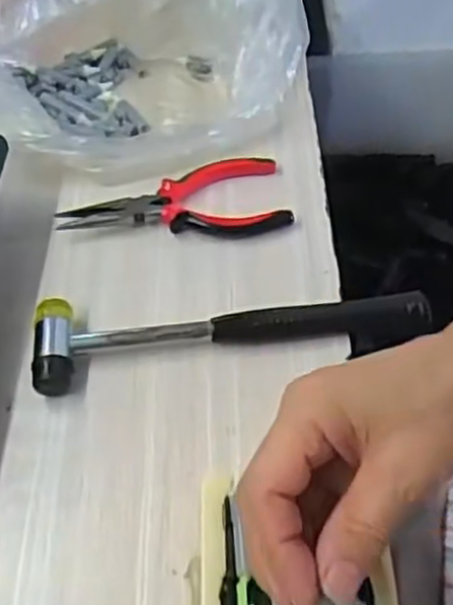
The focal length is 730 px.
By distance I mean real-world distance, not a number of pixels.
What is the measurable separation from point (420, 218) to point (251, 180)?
0.316 m

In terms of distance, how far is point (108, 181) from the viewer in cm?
53.8

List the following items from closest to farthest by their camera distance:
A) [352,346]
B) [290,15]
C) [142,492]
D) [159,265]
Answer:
[142,492]
[352,346]
[159,265]
[290,15]

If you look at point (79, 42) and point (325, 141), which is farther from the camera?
point (325, 141)

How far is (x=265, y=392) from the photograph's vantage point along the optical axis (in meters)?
0.433

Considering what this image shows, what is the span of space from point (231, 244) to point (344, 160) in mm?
349

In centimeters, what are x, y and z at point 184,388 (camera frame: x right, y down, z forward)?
(-2.5, 5.0, 43.4)

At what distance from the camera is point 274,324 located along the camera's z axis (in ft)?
1.492

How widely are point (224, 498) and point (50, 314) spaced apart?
15.6 centimetres

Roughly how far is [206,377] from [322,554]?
6.34 inches

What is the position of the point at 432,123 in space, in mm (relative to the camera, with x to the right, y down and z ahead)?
(221, -194, 793)

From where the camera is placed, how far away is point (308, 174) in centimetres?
53.6

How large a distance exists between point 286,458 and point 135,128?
1.176 ft

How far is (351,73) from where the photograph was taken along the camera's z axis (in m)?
0.745

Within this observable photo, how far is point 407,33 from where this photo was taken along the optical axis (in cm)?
71.5

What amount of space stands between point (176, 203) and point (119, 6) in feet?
0.654

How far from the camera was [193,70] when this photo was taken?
2.024 feet

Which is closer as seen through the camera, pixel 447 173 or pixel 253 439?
pixel 253 439

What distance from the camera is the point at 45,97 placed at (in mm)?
584

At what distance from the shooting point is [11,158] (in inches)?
20.71

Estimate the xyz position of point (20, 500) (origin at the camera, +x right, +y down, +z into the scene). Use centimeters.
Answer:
(-11.2, 10.7, 39.9)

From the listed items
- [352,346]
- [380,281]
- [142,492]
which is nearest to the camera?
[142,492]
